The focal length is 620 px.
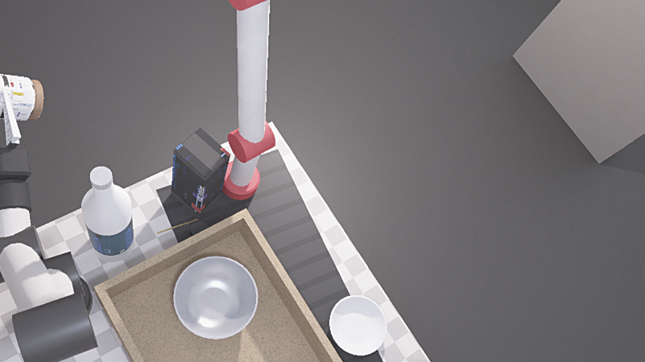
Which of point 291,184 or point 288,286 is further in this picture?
point 291,184

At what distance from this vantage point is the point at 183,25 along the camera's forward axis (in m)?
2.133

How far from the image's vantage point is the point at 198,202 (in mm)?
1138

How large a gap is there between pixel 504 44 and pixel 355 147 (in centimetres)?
83.4

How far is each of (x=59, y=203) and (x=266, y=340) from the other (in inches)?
37.27

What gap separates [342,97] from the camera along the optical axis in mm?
2170

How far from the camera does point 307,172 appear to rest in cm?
201.4

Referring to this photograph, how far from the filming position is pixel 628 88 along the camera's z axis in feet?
6.862

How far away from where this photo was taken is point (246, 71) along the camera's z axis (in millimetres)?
924

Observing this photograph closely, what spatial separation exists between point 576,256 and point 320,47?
1157 mm

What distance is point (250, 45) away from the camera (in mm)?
879

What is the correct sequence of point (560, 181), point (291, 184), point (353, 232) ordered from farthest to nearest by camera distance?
point (560, 181)
point (353, 232)
point (291, 184)

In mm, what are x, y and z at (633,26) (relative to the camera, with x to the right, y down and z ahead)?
(992, -495, 1982)

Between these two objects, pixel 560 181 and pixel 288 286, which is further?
pixel 560 181

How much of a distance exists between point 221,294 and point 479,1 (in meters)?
1.877

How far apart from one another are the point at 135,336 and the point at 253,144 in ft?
1.309

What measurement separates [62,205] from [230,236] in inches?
32.09

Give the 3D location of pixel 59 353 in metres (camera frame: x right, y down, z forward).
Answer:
(-0.316, 0.208, 0.735)

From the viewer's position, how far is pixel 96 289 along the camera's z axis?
102.7 cm

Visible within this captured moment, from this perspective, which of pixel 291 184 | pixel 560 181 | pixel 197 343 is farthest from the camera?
pixel 560 181

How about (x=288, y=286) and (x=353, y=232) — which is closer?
(x=288, y=286)

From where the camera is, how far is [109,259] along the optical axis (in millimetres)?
1110

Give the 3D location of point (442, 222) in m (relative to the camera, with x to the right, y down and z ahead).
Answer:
(0.400, 0.138, 2.061)
